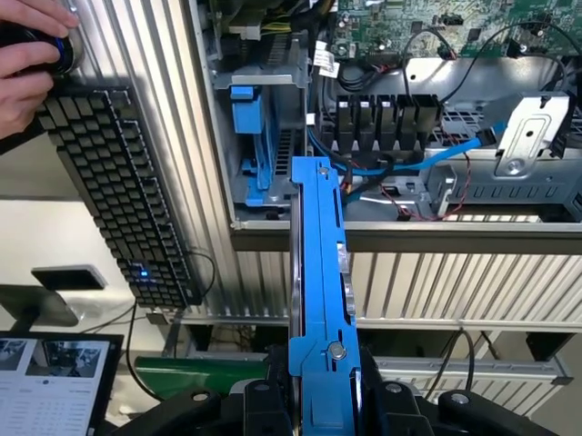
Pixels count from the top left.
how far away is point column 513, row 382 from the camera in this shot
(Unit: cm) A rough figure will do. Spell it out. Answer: Ninety-two centimetres
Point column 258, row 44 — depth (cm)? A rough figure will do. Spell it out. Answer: Thirty-two centimetres
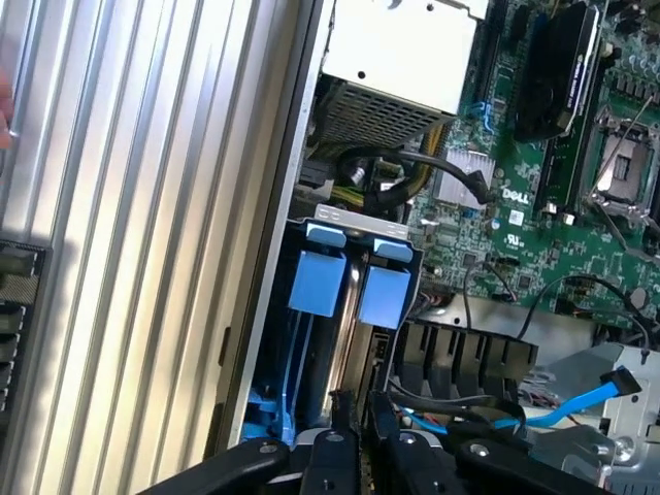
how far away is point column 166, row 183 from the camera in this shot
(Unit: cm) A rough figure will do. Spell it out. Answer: Thirty-one centimetres
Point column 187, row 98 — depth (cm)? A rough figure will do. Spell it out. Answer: Thirty-one centimetres
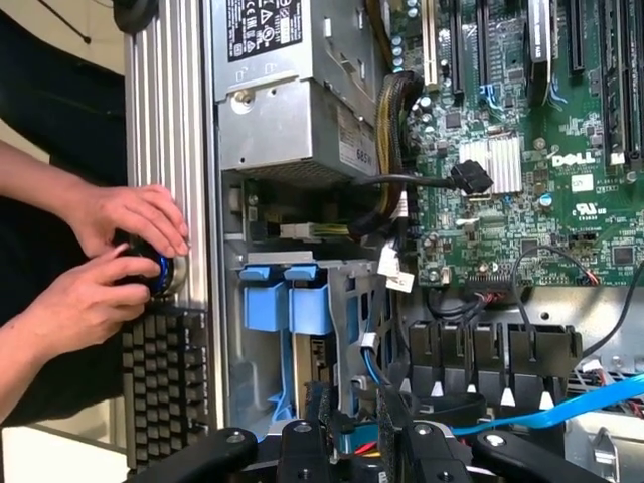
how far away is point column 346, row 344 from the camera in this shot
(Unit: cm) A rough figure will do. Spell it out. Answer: Twenty-four centimetres
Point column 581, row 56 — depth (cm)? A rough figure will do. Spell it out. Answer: Twenty-eight centimetres
